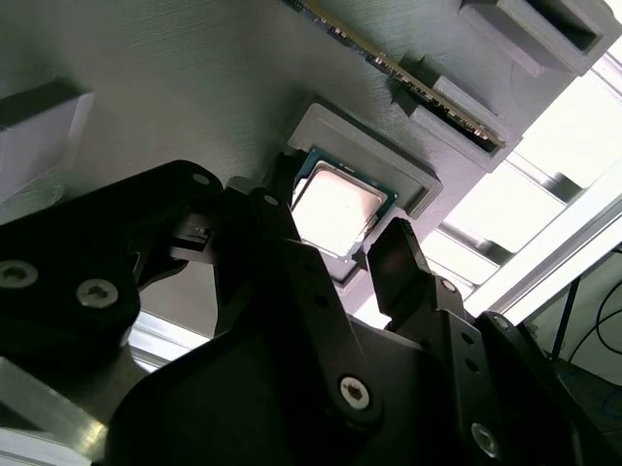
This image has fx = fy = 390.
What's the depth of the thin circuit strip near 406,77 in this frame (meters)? around 0.108 meters
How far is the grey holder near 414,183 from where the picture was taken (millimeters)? around 144 millimeters
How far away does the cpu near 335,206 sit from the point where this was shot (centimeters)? around 14.5 centimeters
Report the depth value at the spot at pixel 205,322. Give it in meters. around 0.198 meters
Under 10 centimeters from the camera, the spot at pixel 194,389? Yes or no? yes
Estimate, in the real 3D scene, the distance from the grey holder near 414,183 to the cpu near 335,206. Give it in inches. around 1.2 inches
